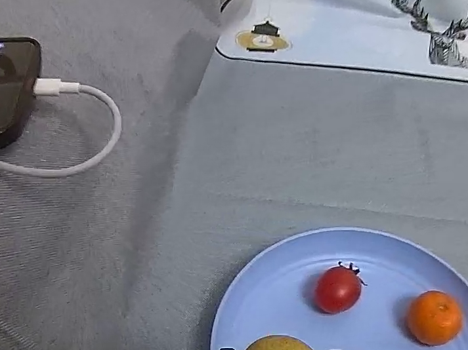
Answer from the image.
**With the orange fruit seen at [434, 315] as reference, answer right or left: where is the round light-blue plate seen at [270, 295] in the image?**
Left.

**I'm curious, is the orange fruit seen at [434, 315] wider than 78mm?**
Nope.

